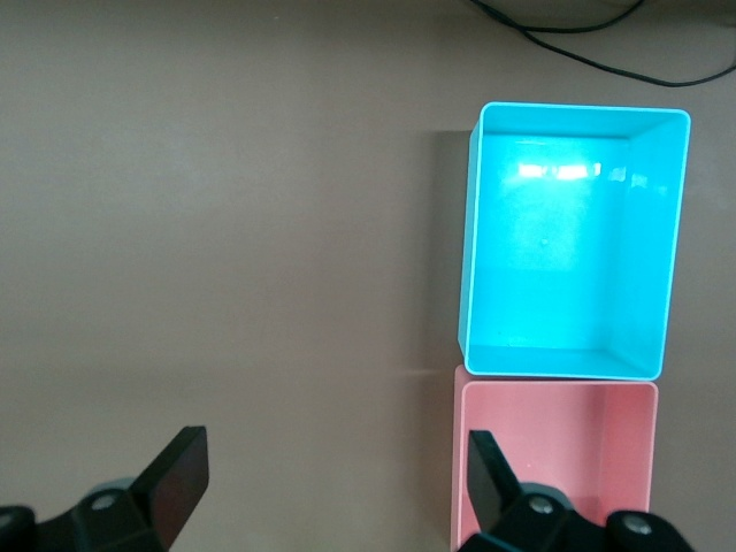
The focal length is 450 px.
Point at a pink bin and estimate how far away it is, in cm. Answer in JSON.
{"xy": [579, 437], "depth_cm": 65.1}
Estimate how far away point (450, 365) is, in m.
0.641
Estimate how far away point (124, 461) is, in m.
0.661
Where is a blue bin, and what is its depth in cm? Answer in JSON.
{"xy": [576, 184], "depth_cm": 61.5}
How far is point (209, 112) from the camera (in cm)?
60.6
